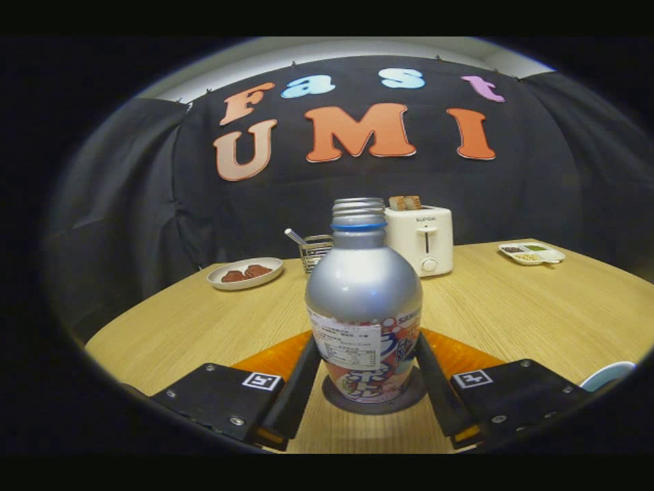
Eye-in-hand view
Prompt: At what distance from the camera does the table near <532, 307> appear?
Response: 18.2 cm

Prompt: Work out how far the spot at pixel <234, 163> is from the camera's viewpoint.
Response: 73.0 cm

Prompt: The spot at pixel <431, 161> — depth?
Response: 59.6 cm

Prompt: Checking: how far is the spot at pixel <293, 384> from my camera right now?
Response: 8.1 cm

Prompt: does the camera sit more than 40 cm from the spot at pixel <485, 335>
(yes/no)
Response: No

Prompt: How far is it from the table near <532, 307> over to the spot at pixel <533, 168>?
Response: 72.0 cm

